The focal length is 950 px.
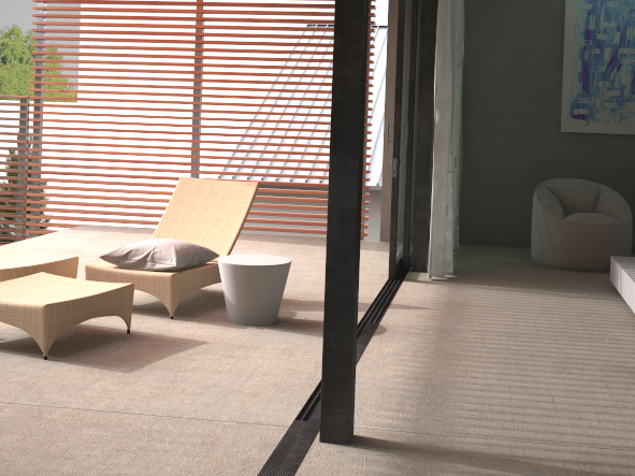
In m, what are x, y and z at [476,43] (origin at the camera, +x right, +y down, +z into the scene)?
(1.69, -2.05, 9.85)

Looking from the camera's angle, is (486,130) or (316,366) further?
(486,130)

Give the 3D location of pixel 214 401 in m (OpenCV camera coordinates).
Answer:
(-0.47, 0.74, 4.53)

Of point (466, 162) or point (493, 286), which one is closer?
point (493, 286)

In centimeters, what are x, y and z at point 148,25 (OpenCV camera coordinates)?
(-190, -239, 1054)

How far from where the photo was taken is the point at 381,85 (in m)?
16.1

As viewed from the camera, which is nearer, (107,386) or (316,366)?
(107,386)

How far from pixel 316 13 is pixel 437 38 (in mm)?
2914

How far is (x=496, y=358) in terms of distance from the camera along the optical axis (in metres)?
5.37

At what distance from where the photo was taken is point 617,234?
27.9 ft

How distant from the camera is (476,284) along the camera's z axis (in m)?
7.71

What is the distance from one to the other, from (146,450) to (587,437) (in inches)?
71.5

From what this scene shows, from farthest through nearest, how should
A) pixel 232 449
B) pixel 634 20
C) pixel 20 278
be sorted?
1. pixel 634 20
2. pixel 20 278
3. pixel 232 449

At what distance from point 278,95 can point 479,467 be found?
41.4 ft

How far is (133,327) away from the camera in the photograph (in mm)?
5966

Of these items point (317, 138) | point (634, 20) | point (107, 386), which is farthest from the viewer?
point (317, 138)

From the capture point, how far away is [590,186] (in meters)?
9.10

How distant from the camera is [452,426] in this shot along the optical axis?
13.8 feet

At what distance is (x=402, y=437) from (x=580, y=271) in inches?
195

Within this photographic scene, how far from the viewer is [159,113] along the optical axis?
1953cm

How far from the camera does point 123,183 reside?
10.8 meters

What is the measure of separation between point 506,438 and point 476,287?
3580mm

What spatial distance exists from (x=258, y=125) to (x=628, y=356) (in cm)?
1014
